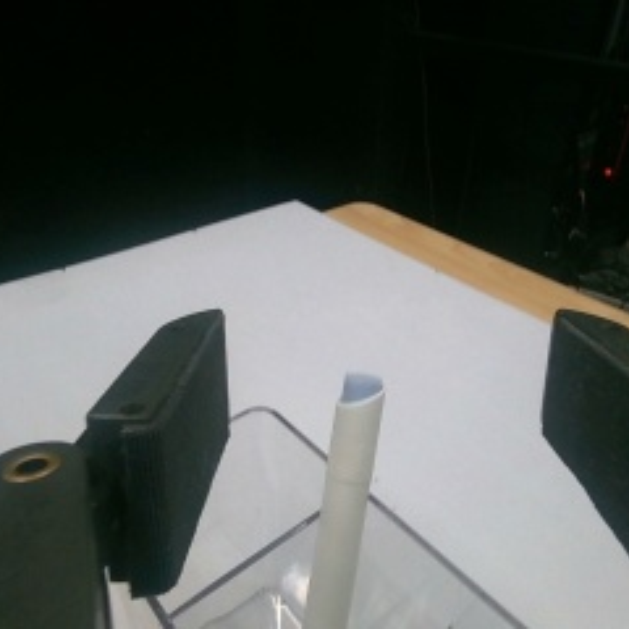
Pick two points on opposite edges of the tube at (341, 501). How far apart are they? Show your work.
Real size ≈ 1.2 cm
Endpoints: (323, 499), (367, 505)
Size in pixels = √((367 - 323)² + (505 - 499)²) = 44 px
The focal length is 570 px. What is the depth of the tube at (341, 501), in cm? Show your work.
Depth = focal length · real size / size in pixels = 570 · 1.2 / 44 = 15.5 cm
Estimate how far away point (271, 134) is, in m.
1.10
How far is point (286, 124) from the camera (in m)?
1.12
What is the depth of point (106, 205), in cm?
87.7
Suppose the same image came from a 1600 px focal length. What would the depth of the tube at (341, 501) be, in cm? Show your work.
Depth = focal length · real size / size in pixels = 1600 · 1.2 / 44 = 43.6 cm
